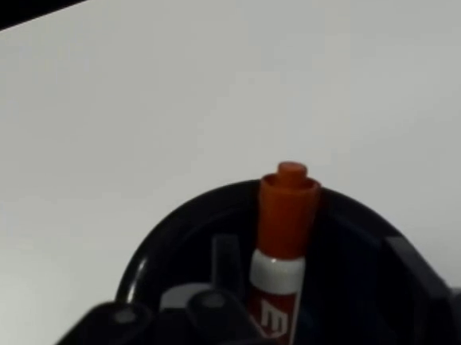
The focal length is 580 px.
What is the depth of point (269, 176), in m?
0.179
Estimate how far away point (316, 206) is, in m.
0.176
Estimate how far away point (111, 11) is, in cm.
33.6
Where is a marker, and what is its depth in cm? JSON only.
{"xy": [291, 191], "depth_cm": 16.9}
